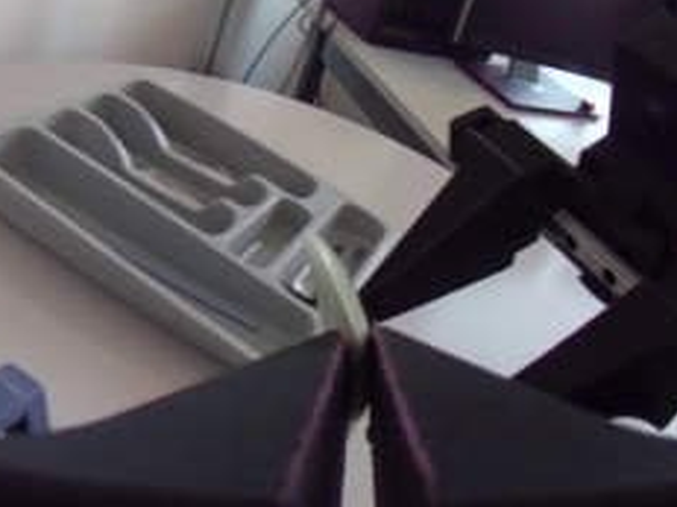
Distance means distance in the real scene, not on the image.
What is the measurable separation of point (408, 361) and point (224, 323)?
484mm

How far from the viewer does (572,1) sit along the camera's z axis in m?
1.25

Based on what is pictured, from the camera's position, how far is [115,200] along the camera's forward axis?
1.903 feet

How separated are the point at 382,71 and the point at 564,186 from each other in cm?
107.8

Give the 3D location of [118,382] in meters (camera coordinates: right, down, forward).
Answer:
(-0.163, 0.099, 0.472)

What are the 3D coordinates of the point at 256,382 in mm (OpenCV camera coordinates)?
(-10, 16, 81)

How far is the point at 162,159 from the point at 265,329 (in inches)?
9.60

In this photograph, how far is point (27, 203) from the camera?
51.3cm

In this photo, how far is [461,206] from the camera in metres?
0.22

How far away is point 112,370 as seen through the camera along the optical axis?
0.48 metres

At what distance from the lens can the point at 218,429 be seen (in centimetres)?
6.5

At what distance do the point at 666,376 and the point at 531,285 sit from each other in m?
0.62

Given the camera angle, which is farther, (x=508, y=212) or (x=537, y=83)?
(x=537, y=83)

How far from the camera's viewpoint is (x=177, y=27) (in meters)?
1.26

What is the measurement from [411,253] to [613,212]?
0.227 feet

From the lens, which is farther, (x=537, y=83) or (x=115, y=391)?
(x=537, y=83)

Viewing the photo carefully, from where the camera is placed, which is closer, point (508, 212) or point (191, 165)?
point (508, 212)

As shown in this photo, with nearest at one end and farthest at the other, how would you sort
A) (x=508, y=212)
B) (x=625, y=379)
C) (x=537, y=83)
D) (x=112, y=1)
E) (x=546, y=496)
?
(x=546, y=496), (x=625, y=379), (x=508, y=212), (x=112, y=1), (x=537, y=83)

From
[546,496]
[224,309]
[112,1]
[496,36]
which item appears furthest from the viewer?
[496,36]

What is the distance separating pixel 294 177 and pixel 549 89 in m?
1.00

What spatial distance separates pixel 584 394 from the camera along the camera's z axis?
0.17m

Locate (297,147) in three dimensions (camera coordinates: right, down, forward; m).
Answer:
(-0.054, -0.138, 0.862)

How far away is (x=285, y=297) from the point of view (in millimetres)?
558
